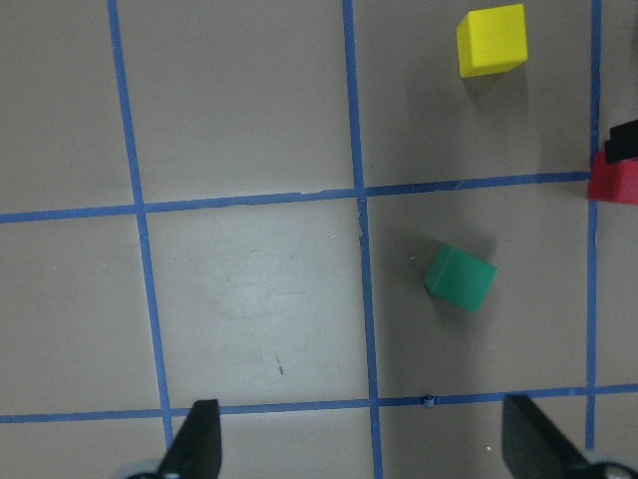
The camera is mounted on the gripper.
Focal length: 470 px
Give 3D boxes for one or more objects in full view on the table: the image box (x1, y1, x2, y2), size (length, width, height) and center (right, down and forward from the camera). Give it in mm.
- yellow cube: [457, 4, 527, 78]; [55, 54, 45]; [158, -182, 435] mm

